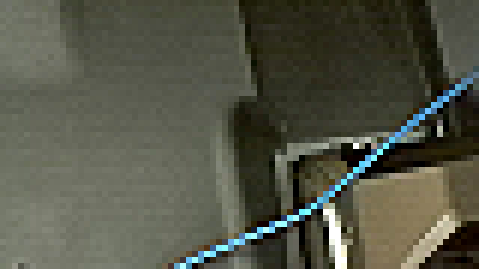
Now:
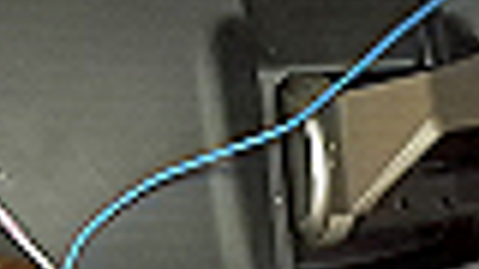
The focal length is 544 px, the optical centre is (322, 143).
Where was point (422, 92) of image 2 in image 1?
[437, 185]
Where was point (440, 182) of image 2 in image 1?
out of view
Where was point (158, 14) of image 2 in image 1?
[175, 102]
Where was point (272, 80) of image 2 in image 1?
[288, 161]
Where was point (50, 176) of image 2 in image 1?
out of view
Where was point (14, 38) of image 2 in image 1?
[37, 134]
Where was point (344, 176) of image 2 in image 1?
[363, 260]
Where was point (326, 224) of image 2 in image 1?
out of view
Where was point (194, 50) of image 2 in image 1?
[211, 135]
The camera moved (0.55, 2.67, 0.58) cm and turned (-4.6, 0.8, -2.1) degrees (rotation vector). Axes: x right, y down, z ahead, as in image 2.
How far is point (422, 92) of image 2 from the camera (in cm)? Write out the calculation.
Match in image 1: (437, 185)
Lens distortion: small
Without the rotation = (437, 185) rotated by (4.6, -0.8, 2.1) degrees = (428, 145)
Shift in y = 145 - 92 = 53 px
Pixels from centre = 145 - 143 = 2 px
Depth = (focal length * move down - pixels from centre * move ahead) / shift = (544 * 2.67 - 2 * 0.58) / 53 = (1452.48 - 1.16) / 53 = 1451.32 / 53 = 27.4 cm
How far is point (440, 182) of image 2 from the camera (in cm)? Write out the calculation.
Match in image 1: out of view, so can't triangulate
Depth ≈ 28.0 cm
